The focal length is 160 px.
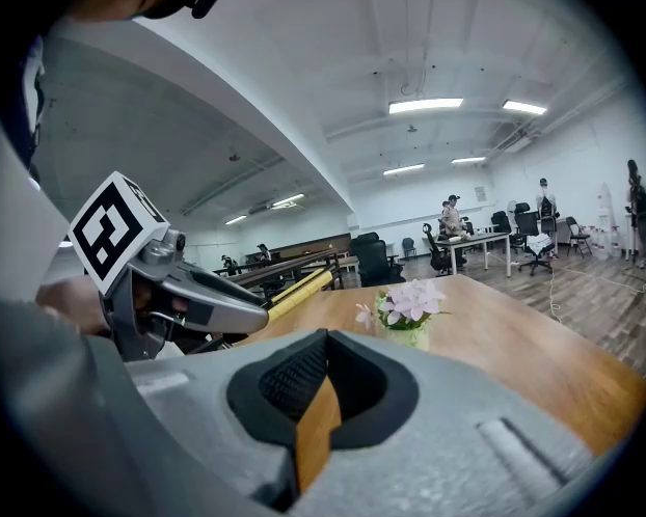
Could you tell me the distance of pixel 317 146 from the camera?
2.421 metres

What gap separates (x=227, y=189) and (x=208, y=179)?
0.719 m

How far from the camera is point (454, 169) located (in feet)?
13.646

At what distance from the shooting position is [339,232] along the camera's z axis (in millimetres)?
5552

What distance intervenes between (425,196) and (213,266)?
326.45 inches

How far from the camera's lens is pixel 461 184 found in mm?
4127

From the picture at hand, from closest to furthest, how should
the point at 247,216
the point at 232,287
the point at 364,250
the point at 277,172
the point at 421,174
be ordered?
the point at 232,287
the point at 364,250
the point at 277,172
the point at 421,174
the point at 247,216

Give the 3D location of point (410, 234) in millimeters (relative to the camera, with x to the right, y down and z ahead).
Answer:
(3074, -842, 5017)

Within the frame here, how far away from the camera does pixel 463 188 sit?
4116mm

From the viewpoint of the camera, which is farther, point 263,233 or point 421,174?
point 263,233

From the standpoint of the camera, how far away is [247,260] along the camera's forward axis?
5.933 m

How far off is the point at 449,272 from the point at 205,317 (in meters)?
3.209

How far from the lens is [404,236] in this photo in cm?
508.6

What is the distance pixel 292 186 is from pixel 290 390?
17.840 feet

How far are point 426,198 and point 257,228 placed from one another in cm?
652.0

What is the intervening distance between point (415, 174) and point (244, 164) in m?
5.467

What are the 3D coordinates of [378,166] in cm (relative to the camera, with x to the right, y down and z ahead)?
(174.1, -287.5, 430.6)

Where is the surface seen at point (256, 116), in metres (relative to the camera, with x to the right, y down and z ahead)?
(-0.540, -1.127, 0.927)

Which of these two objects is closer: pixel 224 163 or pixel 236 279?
pixel 236 279

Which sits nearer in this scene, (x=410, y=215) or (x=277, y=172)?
(x=277, y=172)

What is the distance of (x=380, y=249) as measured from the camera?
2331 mm

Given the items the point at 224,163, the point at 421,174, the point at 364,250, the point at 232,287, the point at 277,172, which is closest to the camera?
the point at 232,287

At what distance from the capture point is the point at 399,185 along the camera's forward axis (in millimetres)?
4903
